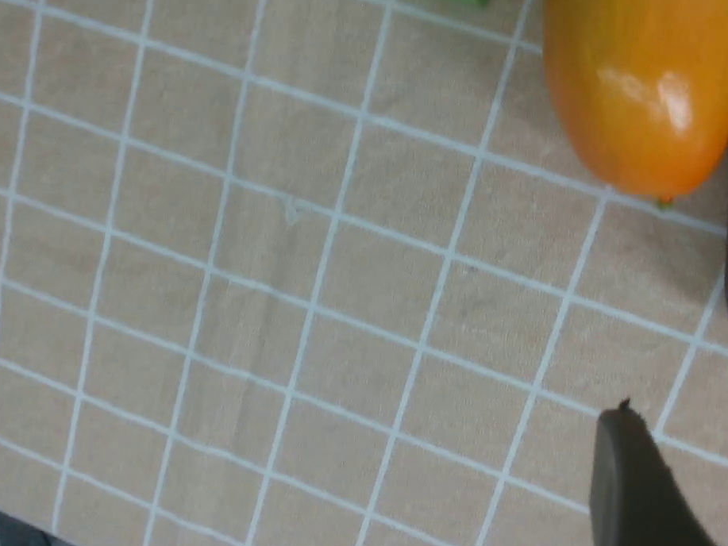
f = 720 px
Operator: From the camera, how far is point (699, 151)?
1: 387 mm 2: 749 mm 3: 200 mm
Robot: 3
Operator: Point (5, 78) vs point (341, 29): is the first one farther from the camera?
1: No 2: Yes
Robot: 2
Operator: I'd like the distance from the camera to point (342, 36).
1: 275 mm 2: 91 mm 3: 158 mm 4: 52 mm
Robot: 1
Operator: Is point (658, 124) nearer the camera than point (385, 114) is?
1: Yes 2: No
Robot: 1
